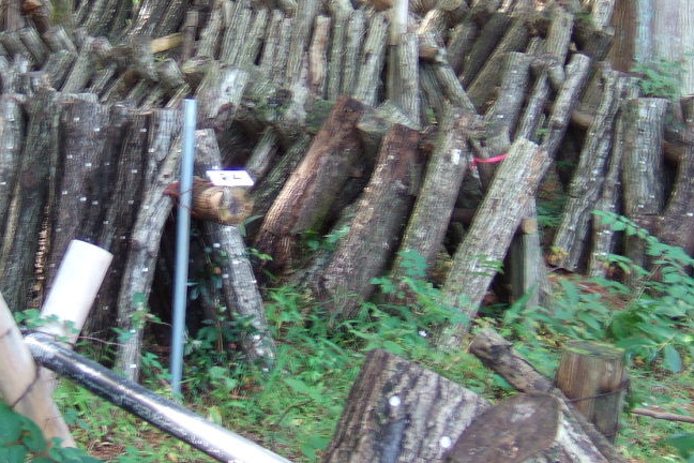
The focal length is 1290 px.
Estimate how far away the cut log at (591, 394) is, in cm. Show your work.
Edges: (605, 344), (606, 437)
Physical span ≈ 23.5 cm
Span in the image = √((606 - 605)² + (437 - 344)²) = 93 px
Depth = focal length · physical span / span in the image = 1290 · 23.5 / 93 = 326.0 cm
